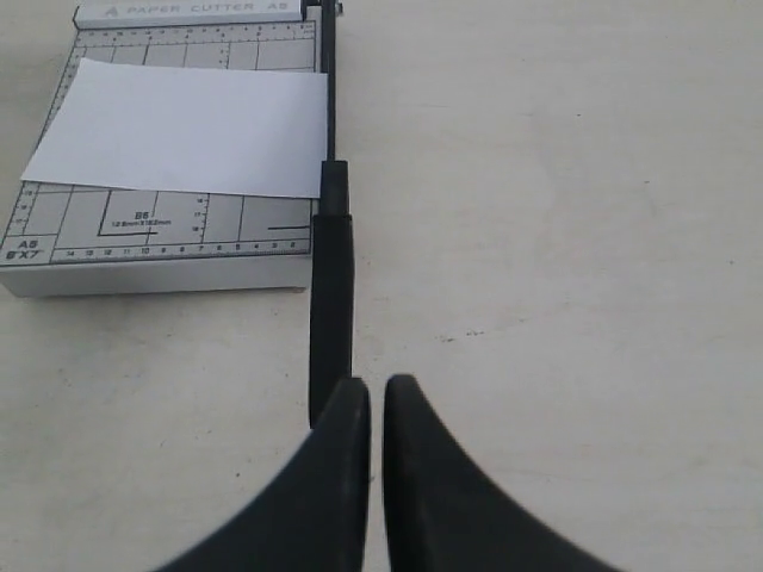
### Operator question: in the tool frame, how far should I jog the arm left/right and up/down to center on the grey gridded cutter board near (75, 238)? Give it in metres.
left: 0.166 m, down: 0.032 m

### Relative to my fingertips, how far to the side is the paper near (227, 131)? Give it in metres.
left: 0.093 m

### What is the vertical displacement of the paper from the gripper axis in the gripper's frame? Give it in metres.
up: 0.018 m

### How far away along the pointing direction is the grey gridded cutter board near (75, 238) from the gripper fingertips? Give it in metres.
0.214 m

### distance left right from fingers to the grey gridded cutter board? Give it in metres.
left: 0.166 m

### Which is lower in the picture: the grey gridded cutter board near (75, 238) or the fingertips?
the fingertips

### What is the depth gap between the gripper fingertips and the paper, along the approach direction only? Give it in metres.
0.278 m

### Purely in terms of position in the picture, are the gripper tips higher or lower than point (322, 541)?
higher

